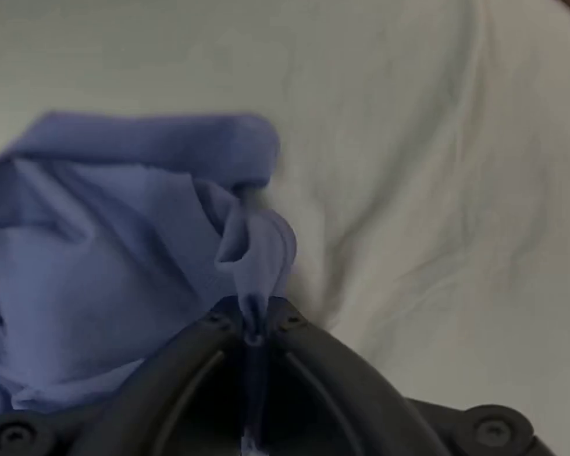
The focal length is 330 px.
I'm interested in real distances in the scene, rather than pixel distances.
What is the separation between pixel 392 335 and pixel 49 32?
53.4 cm

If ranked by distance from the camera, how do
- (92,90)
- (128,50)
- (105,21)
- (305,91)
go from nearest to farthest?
(305,91), (92,90), (128,50), (105,21)

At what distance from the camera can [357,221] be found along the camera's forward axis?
0.596ft

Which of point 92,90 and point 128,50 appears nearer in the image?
point 92,90

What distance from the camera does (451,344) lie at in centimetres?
15.1

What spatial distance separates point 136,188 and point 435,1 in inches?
13.40

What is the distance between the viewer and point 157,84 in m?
0.245

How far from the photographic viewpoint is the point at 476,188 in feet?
0.598

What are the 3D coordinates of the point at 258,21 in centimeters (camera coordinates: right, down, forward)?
(-2.2, -19.5, 27.2)

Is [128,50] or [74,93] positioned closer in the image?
[74,93]

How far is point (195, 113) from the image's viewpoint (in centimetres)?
22.5

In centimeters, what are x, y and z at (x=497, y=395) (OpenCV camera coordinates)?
(10.8, 9.0, 13.7)

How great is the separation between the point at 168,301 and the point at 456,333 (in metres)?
0.146

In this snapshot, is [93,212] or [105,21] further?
[105,21]

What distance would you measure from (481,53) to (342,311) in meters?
0.245

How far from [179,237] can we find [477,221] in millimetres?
166

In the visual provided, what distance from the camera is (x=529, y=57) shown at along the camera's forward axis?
22.6 cm

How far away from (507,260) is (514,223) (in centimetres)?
2.5

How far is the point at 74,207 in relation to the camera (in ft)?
0.523

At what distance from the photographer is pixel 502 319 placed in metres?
0.152

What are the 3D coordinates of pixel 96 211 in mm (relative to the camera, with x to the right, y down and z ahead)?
(-104, -6, 165)

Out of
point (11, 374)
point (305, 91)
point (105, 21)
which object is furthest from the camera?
point (105, 21)

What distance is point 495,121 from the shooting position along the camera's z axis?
0.200 m
